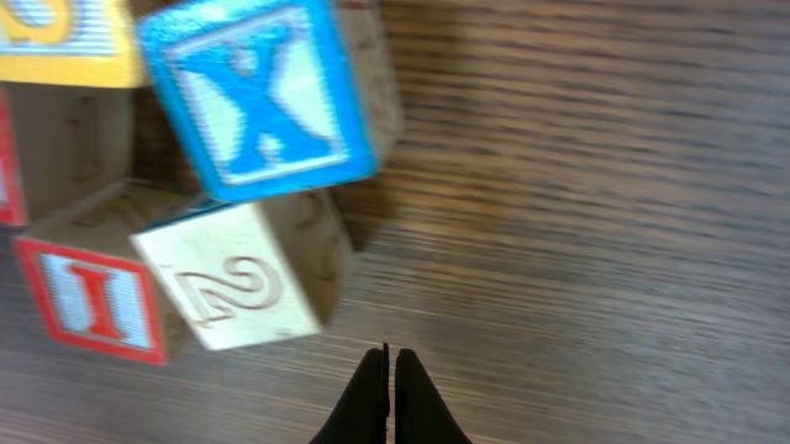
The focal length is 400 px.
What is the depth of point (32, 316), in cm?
13.8
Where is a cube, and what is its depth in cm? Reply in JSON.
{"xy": [251, 260], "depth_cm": 7.4}
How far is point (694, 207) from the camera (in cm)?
8.7
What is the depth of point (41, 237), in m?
0.081
